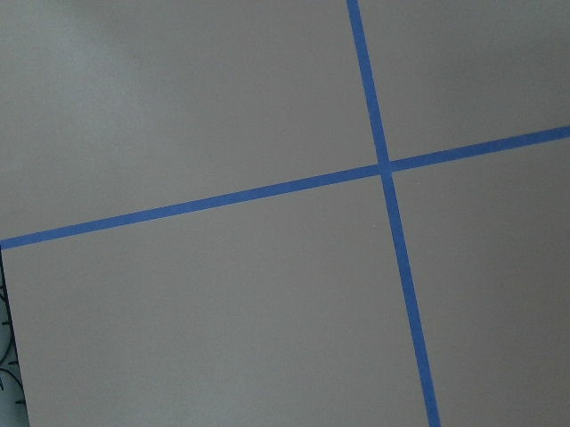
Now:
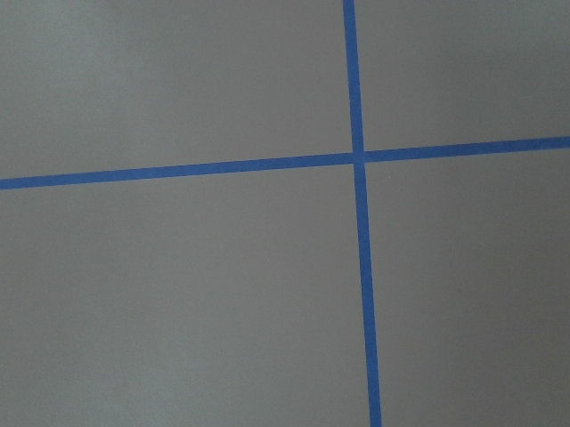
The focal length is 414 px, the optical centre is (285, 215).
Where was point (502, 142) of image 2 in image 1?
[525, 135]
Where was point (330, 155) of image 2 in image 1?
[357, 169]
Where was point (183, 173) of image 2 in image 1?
[217, 203]
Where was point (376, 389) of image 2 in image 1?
[431, 393]
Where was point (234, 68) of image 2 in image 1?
[254, 98]
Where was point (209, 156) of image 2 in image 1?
[240, 184]
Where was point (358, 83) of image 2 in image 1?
[375, 96]
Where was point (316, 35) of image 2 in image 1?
[328, 56]
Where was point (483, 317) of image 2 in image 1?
[529, 310]
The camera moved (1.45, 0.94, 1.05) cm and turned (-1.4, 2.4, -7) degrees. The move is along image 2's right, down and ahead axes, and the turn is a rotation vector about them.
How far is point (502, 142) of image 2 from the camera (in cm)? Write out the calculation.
In image 1: (525, 135)
Lens distortion: small
With the camera's turn undone = (525, 135) rotated by (1.4, -2.4, 7) degrees = (512, 155)
Shift in y = 155 - 142 = 13 px
Pixels from centre = 155 - 215 = -60 px
Depth = (focal length * move down - pixels from centre * move ahead) / shift = (414 * 0.94 - (-60) * 1.05) / 13 = (389.16 - (-63)) / 13 = 452.16 / 13 = 34.8 cm
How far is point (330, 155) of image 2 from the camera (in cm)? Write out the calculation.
In image 1: (357, 169)
Lens distortion: small
With the camera's turn undone = (357, 169) rotated by (1.4, -2.4, 7) degrees = (345, 167)
Shift in x = 345 - 330 = 15 px
Pixels from centre = 345 - 285 = 60 px
Depth = (focal length * move right - pixels from centre * move ahead) / shift = (414 * 1.45 - 60 * 1.05) / 15 = (600.3 - 63) / 15 = 537.3 / 15 = 35.8 cm
